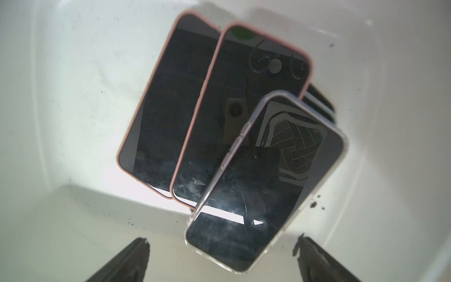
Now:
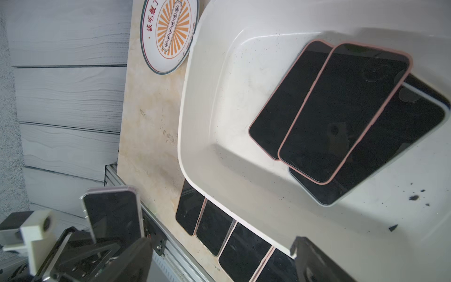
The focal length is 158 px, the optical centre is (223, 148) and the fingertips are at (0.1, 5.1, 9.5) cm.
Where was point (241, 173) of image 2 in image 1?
[128, 220]
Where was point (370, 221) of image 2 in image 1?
[282, 236]
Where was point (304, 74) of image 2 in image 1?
[182, 69]
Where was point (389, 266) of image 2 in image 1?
out of view
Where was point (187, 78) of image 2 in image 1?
out of view
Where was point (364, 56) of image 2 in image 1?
[248, 44]
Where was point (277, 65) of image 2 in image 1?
[143, 49]
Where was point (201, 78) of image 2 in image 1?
out of view
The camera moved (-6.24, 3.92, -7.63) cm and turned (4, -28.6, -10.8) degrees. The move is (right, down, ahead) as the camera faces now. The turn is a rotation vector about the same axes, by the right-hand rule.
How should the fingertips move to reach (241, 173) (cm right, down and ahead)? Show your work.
Same point in image 1: (128, 220)
Lens distortion: small
With the camera's turn undone = (128, 220) rotated by (-4, 28.6, 10.8) degrees = (204, 211)
Shift in y = 211 - 173 = 38 px
Pixels from centre = 211 - 148 = 63 px
Depth = (focal length × move down - pixels from centre × move ahead) / shift = (158 × 3.92 - 63 × (-7.63)) / 38 = (619.36 - (-480.69)) / 38 = 1100.05 / 38 = 28.9 cm
Right of the camera ≈ 3.4 cm
Down from the camera ≈ 4.3 cm
Offset = (right, down, depth) - fingertips = (3.4, 4.3, 28.9) - (0.1, 5.1, 9.5) = (3.3, -0.8, 19.4) cm
Would the fingertips close on that exact spot? no
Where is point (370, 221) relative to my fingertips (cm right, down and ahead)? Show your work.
Same point in image 1: (282, 236)
Lens distortion: small
With the camera's turn undone = (282, 236) rotated by (-4, 28.6, 10.8) degrees = (380, 314)
Shift in y = 314 - 221 = 93 px
Pixels from centre = 314 - 148 = 166 px
Depth = (focal length × move down - pixels from centre × move ahead) / shift = (158 × 3.92 - 166 × (-7.63)) / 93 = (619.36 - (-1266.58)) / 93 = 1885.94 / 93 = 20.3 cm
Right of the camera ≈ 19.0 cm
Down from the camera ≈ 8.7 cm
Offset = (right, down, depth) - fingertips = (19.0, 8.7, 20.3) - (0.1, 5.1, 9.5) = (18.9, 3.6, 10.8) cm
Would the fingertips close on that exact spot? no
